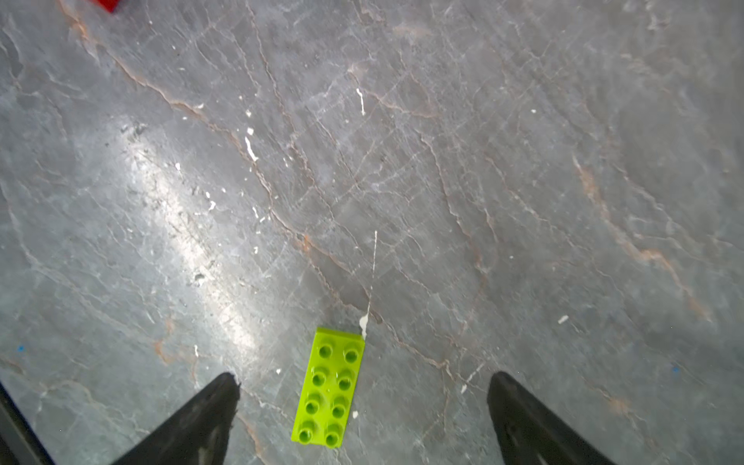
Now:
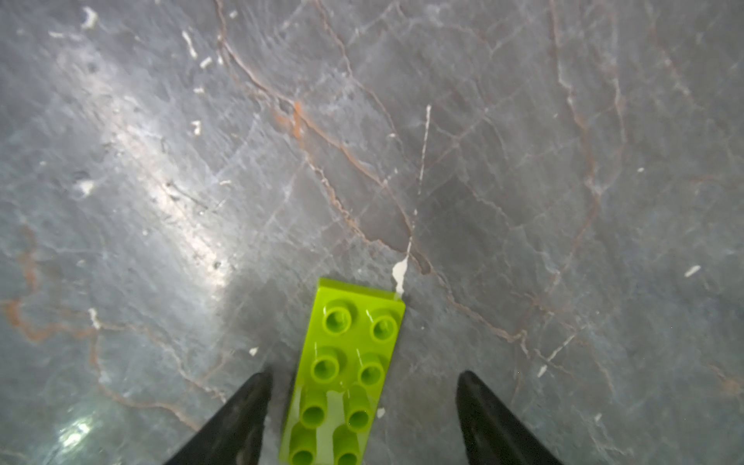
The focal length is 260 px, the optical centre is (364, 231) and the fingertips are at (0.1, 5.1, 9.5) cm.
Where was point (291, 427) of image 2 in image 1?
[299, 417]
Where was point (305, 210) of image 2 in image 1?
[309, 289]
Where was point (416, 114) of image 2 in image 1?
[369, 236]
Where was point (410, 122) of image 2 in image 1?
[366, 240]
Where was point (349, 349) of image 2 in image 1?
[332, 368]
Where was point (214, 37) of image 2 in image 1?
[267, 208]
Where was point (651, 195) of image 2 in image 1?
[522, 271]
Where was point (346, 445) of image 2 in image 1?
[330, 429]
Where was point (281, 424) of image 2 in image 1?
[293, 418]
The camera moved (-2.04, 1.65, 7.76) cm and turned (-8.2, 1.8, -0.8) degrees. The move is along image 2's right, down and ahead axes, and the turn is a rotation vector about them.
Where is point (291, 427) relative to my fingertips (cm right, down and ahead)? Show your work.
In image 1: (299, 417)
Lens distortion: small, but non-square pixels can throw off triangulation
Estimated depth ≈ 9.2 cm
Right of the camera ≈ -2.6 cm
Down from the camera ≈ 6.5 cm
Offset = (right, down, depth) − fingertips = (-2.6, 6.5, 9.2) − (0.1, 5.1, 9.5) = (-2.7, 1.4, -0.3) cm
Between the fingers? maybe
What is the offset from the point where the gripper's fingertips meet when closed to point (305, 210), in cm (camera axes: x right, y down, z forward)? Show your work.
In image 1: (309, 289)
Lens distortion: small, but non-square pixels can throw off triangulation
Estimated depth ≈ 8.9 cm
Right of the camera = (x − centre x) × depth ÷ focal length = (305 − 364) × 8.9 ÷ 260 = -2.0 cm
Down from the camera = (y − centre y) × depth ÷ focal length = (210 − 231) × 8.9 ÷ 260 = -0.7 cm
Offset = (right, down, depth) − fingertips = (-2.0, -0.7, 8.9) − (0.1, 5.1, 9.5) = (-2.1, -5.8, -0.6) cm
Between the fingers? no
